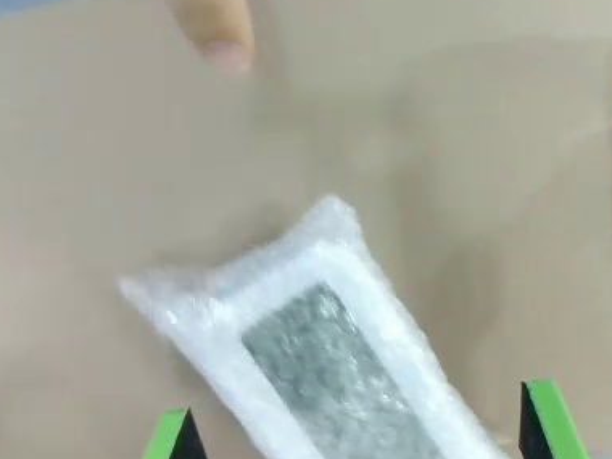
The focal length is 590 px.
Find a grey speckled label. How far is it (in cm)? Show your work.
Location: (337, 387)
Edge pixels: (310, 435), (393, 380)
Size in pixels = sqrt((393 - 310)**2 + (435 - 380)**2) = 100 px
Actual size ~ 3.9 cm
Distance = focal length * actual size / size in pixels = 590 * 3.9 / 100 = 23.0 cm
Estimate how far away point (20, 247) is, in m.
0.250
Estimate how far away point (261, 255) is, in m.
0.236
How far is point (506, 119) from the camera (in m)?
0.289
